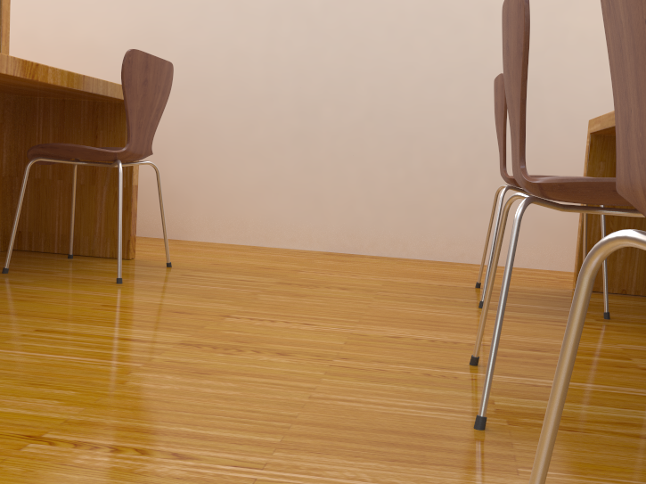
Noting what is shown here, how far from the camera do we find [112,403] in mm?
1244

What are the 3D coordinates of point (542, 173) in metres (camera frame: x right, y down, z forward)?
(0.93, -0.29, 3.33)

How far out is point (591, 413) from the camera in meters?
1.33

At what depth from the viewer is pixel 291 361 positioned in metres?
1.56

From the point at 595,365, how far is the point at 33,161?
5.64ft

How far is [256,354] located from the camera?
160cm

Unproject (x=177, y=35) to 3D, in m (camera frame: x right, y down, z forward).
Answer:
(-0.64, -0.92, 3.54)

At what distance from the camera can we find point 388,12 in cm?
338

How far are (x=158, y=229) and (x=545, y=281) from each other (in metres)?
1.74

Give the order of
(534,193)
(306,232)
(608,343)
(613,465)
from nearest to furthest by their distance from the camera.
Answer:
(613,465), (534,193), (608,343), (306,232)

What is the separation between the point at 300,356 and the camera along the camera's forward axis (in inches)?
63.4

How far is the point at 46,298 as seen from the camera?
6.76ft

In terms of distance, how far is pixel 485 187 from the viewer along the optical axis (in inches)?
133

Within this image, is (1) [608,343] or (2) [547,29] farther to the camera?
(2) [547,29]

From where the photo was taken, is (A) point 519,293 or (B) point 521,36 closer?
(B) point 521,36

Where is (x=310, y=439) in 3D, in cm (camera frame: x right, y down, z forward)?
(-2, 28, 113)

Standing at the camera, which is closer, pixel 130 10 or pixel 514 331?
pixel 514 331

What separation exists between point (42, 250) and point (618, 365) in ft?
6.80

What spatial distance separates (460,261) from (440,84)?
0.77 metres

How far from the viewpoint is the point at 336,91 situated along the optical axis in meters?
3.45

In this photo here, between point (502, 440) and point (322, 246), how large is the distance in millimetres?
2382

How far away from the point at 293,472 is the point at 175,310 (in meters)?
1.05

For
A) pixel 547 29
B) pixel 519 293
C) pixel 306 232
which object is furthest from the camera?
pixel 306 232
